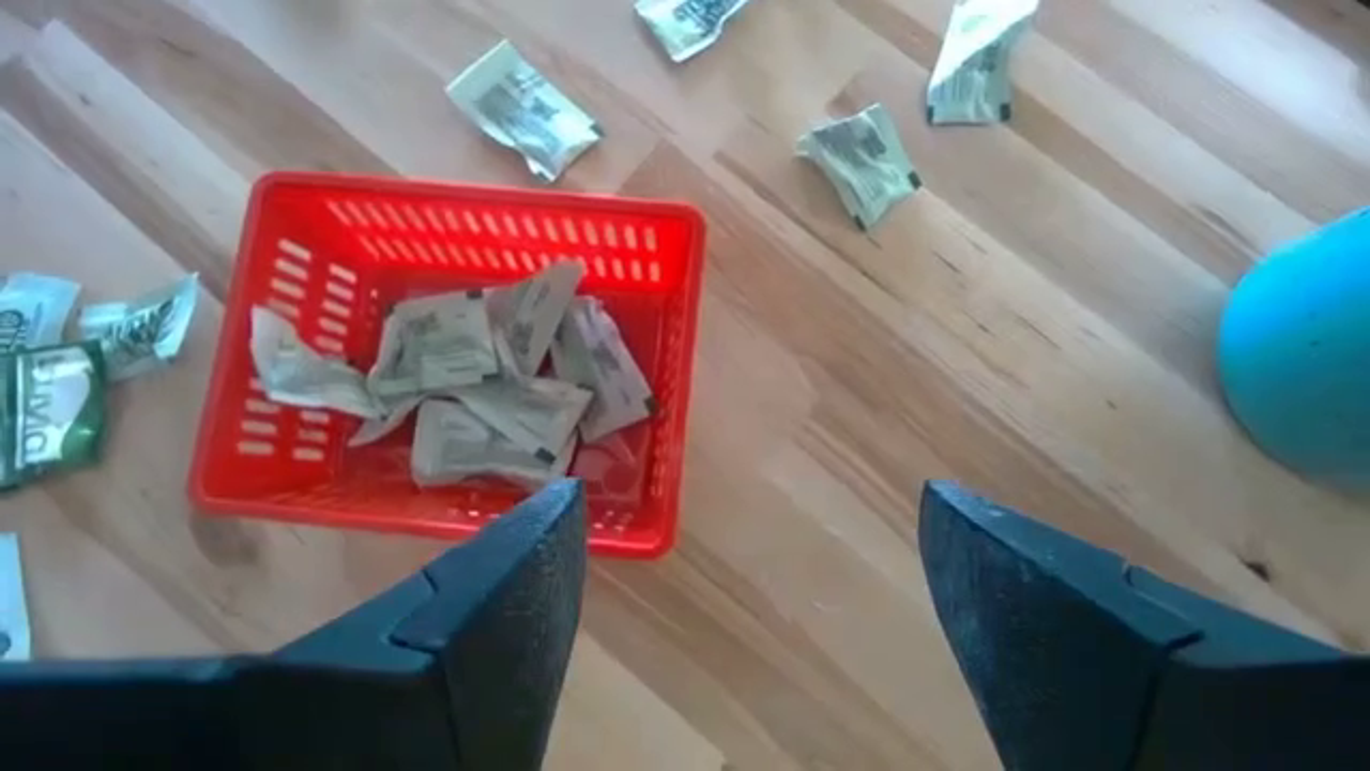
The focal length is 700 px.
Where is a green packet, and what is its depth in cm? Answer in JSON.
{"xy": [50, 375], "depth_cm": 27.5}
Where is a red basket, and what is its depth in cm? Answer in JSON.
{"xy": [358, 243], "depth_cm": 26.6}
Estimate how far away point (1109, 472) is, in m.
0.268
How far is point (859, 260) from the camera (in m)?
0.284
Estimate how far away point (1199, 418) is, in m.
0.270
